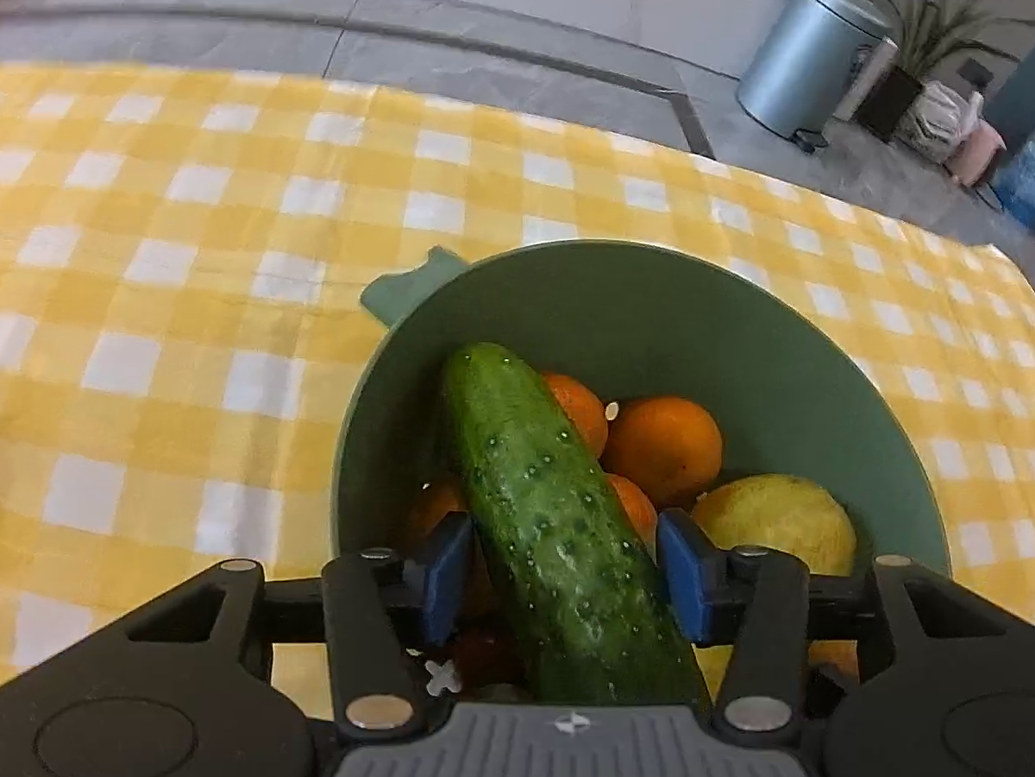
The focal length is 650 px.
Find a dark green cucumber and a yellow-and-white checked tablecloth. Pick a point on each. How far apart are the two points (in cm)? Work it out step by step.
Dark green cucumber: pixel (552, 513), depth ≈ 13.3 cm
Yellow-and-white checked tablecloth: pixel (138, 280), depth ≈ 21.7 cm
Difference across the image ≈ 18.4 cm
Depth difference = 21.7 - 13.3 = 8.4 cm
Total distance = √(difference across the image² + depth difference²) = √(18.4² + 8.4²) = 20.2 cm
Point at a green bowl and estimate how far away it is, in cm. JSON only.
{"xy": [612, 262], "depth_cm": 18.7}
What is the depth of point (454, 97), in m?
1.096
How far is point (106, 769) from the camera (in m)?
0.042
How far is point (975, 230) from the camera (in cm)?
165.2
